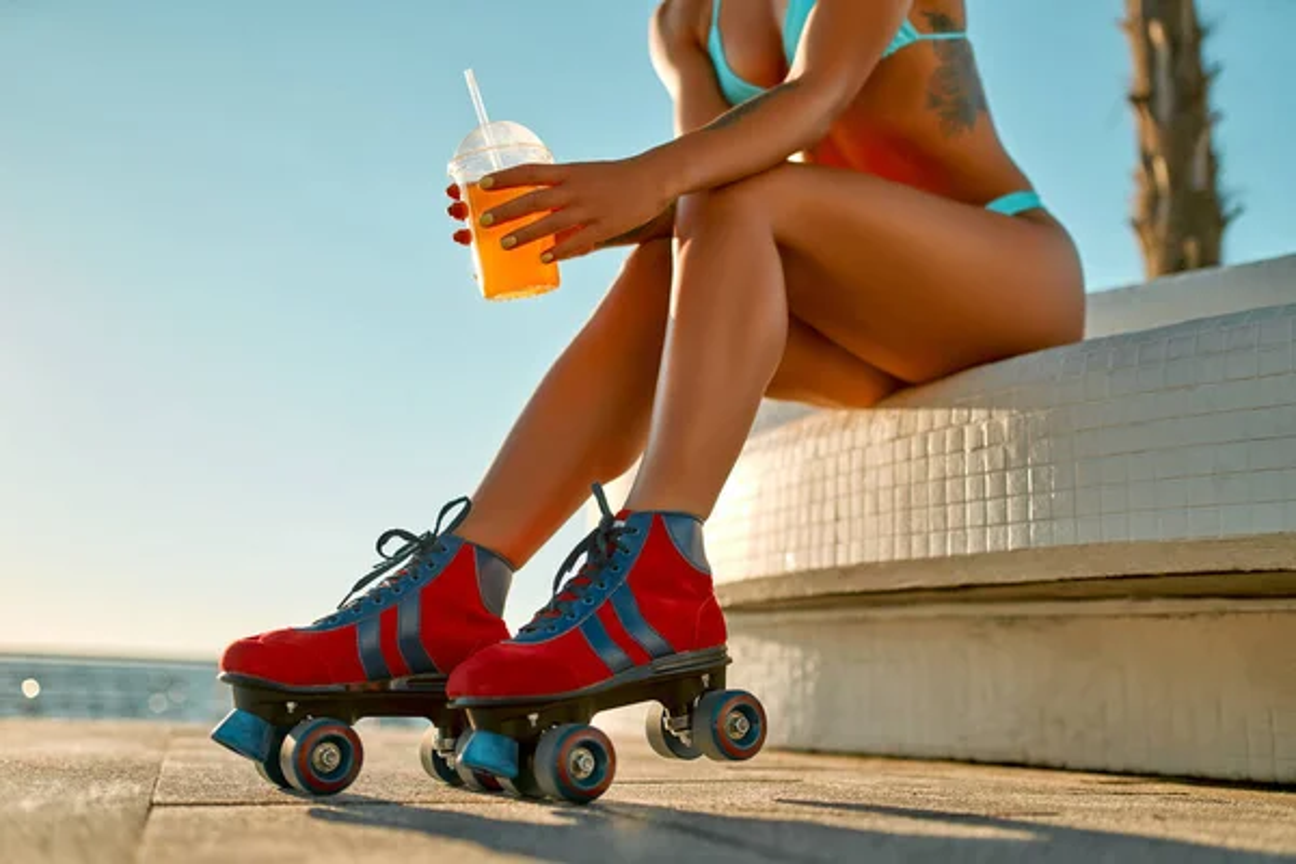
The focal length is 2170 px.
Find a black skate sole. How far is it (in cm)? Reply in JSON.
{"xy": [603, 696], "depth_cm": 171.9}
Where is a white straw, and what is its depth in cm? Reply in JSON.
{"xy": [482, 115], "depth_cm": 192.7}
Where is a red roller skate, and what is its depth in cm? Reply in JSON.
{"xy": [608, 666], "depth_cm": 172.0}
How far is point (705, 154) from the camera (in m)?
1.865
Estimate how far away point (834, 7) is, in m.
2.077
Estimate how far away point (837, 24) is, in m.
2.063
